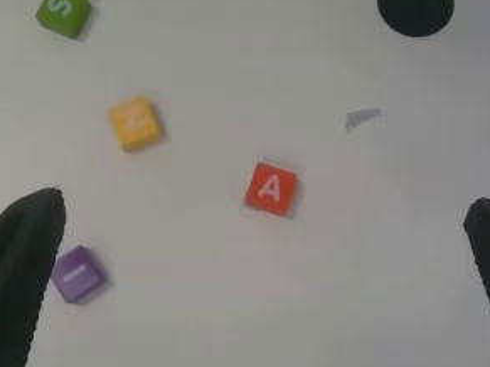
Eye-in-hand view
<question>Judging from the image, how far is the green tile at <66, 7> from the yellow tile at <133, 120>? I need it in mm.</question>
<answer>I get 100 millimetres.</answer>
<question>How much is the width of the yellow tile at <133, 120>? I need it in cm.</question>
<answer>It measures about 3.0 centimetres.</answer>
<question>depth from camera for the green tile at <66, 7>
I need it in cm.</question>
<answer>It's about 39.8 centimetres away.</answer>
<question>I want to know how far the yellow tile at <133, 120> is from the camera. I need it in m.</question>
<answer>The camera is 0.387 metres from the yellow tile at <133, 120>.</answer>
